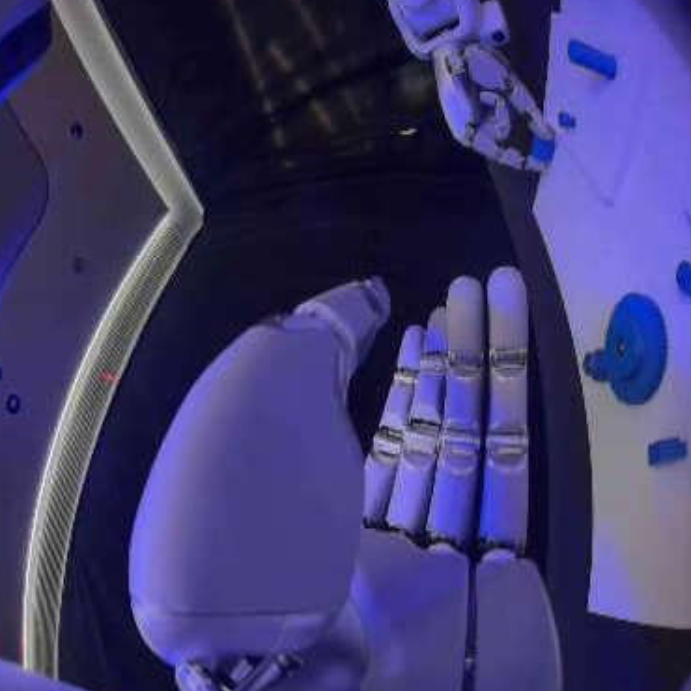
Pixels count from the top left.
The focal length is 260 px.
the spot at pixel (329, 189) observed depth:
44.1 in
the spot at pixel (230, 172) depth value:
53.7 in
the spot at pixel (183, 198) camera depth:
49.5 in
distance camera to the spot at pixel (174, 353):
34.6 in
